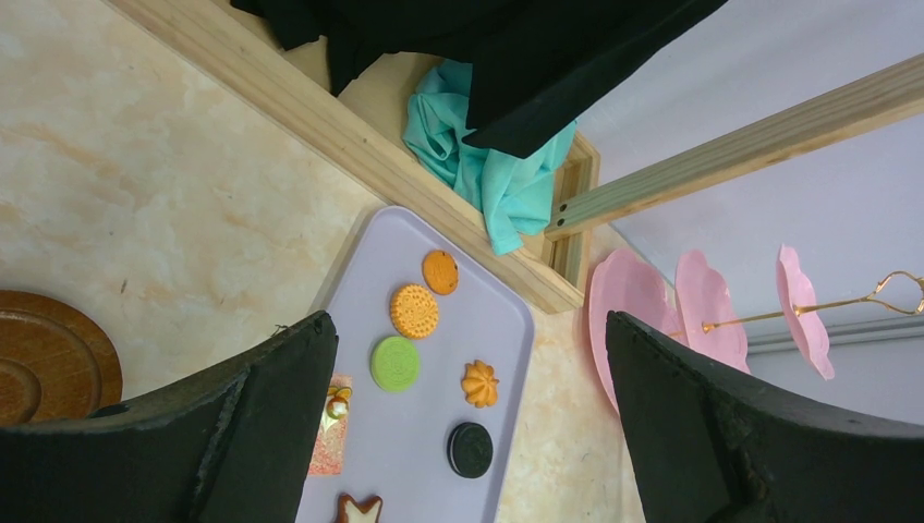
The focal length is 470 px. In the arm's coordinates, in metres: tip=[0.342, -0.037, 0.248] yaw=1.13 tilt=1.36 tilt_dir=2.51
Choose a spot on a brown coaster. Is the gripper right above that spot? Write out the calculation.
Brown coaster: pixel (59, 359)
Where the gripper would land: (236, 398)
Error right in the image ≈ -0.095 m
Error up in the image ≈ 0.010 m
Image right, in the arm's axes = (cos(yaw), sin(yaw)) = (cos(1.13), sin(1.13)) = (0.427, 0.904)
Image up, in the arm's axes = (-sin(yaw), cos(yaw)) = (-0.904, 0.427)
Move = error right · image right + error up · image up = -0.095 · (0.427, 0.904) + 0.010 · (-0.904, 0.427) = (-0.050, -0.082) m
Goal = tip + move = (0.342, -0.037) + (-0.050, -0.082) = (0.292, -0.119) m
Length of the move = √((-0.050)² + (-0.082)²) = 0.096 m
Lined up (within 0.02 m)? 0.096 ≥ 0.02, so no
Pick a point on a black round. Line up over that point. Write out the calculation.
Black round: pixel (470, 447)
Where the gripper would land: (236, 398)
Error right in the image ≈ 0.198 m
Error up in the image ≈ -0.025 m
Image right, in the arm's axes = (cos(yaw), sin(yaw)) = (cos(1.13), sin(1.13)) = (0.427, 0.904)
Image up, in the arm's axes = (-sin(yaw), cos(yaw)) = (-0.904, 0.427)
Move = error right · image right + error up · image up = 0.198 · (0.427, 0.904) + (-0.025) · (-0.904, 0.427) = (0.107, 0.168) m
Goal = tip + move = (0.342, -0.037) + (0.107, 0.168) = (0.449, 0.131) m
Length of the move = √(0.107² + 0.168²) = 0.199 m
Lined up before the move (within 0.02 m)? 0.199 ≥ 0.02, so no
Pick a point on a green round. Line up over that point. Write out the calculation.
Green round: pixel (396, 359)
Where the gripper would land: (236, 398)
Error right in the image ≈ 0.116 m
Error up in the image ≈ 0.042 m
Image right, in the arm's axes = (cos(yaw), sin(yaw)) = (cos(1.13), sin(1.13)) = (0.427, 0.904)
Image up, in the arm's axes = (-sin(yaw), cos(yaw)) = (-0.904, 0.427)
Move = error right · image right + error up · image up = 0.116 · (0.427, 0.904) + 0.042 · (-0.904, 0.427) = (0.012, 0.123) m
Goal = tip + move = (0.342, -0.037) + (0.012, 0.123) = (0.354, 0.086) m
Length of the move = √(0.012² + 0.123²) = 0.124 m
Lined up before the move (within 0.02 m)? 0.124 ≥ 0.02, so no
